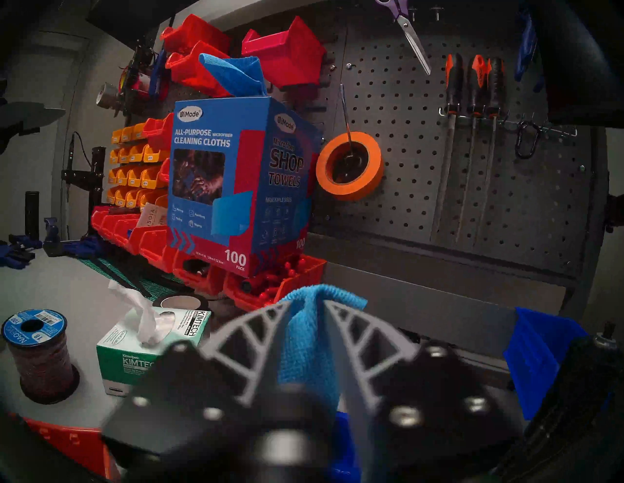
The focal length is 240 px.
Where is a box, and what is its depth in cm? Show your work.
Position in the image: (243, 153)
Endpoints: (233, 271), (250, 97)
Size in the image = sqrt((250 - 233)**2 + (271 - 97)**2) = 175 px
Physical size ~ 23.3 cm
Distance from the camera = focal length * physical size / size in the image = 240 * 23.3 / 175 = 32.0 cm
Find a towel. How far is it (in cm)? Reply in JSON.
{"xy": [306, 351], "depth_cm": 11.7}
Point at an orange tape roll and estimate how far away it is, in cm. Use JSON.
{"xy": [349, 190], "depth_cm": 38.7}
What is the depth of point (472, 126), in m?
0.328
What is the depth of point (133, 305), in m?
0.256
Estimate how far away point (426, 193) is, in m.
0.385
